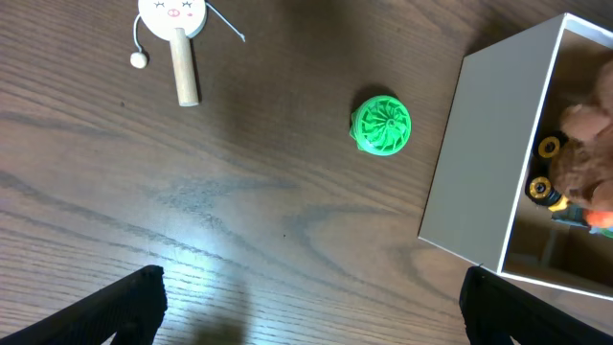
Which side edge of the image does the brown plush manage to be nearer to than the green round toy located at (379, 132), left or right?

right

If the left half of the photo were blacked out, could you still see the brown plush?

yes

